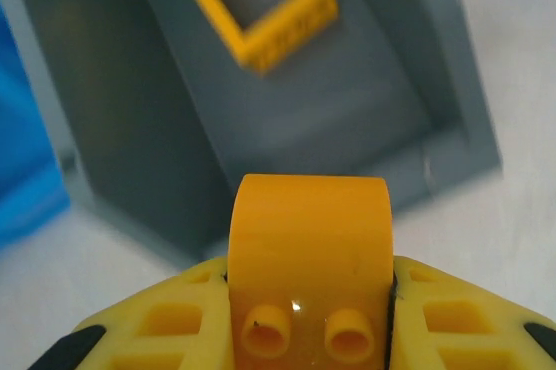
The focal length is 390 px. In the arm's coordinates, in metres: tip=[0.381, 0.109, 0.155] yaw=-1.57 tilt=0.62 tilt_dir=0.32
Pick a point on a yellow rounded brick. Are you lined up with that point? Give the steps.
Yellow rounded brick: at (310, 232)
Where the gripper would land if it went straight down: (311, 281)
Error right in the image ~ 0.005 m
Error up in the image ~ 0.014 m
Image right, in the arm's axes = (cos(yaw), sin(yaw)) = (cos(-1.57), sin(-1.57)) = (0.001, -1.000)
Image up, in the arm's axes = (-sin(yaw), cos(yaw)) = (1.000, 0.001)
Move = error right * image right + error up * image up = 0.005 * (0.001, -1.000) + 0.014 * (1.000, 0.001) = (0.014, -0.005) m
Goal = tip + move = (0.381, 0.109) + (0.014, -0.005) = (0.395, 0.104) m
Distance to move = sqrt(0.014**2 + (-0.005)**2) = 0.015 m
Lined up (within 0.02 m)? 0.015 < 0.02, so yes
